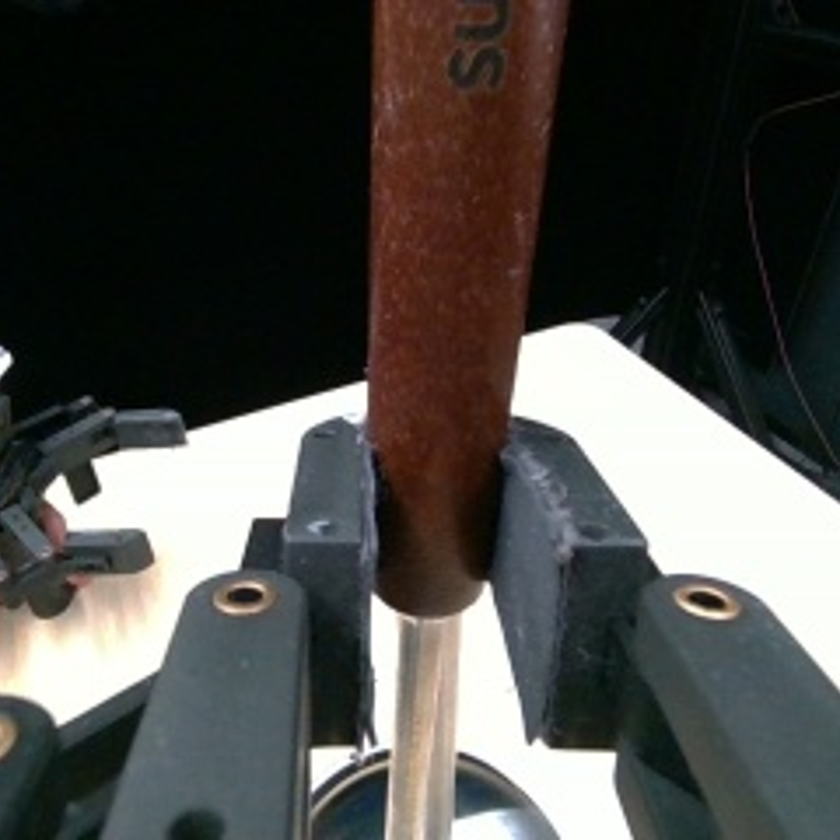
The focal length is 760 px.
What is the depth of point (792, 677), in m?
0.06
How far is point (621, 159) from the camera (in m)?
1.17
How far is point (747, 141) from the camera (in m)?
1.20
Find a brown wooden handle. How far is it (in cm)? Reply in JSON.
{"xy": [467, 54], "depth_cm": 7.0}
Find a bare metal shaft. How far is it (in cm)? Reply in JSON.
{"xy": [421, 631], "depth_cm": 10.7}
